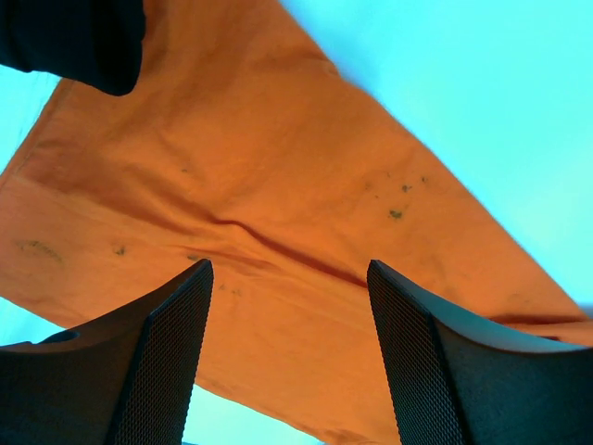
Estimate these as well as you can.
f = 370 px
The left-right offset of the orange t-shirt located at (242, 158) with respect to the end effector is 29 mm left.
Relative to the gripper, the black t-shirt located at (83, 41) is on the left.
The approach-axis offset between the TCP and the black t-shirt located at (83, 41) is 66 mm.
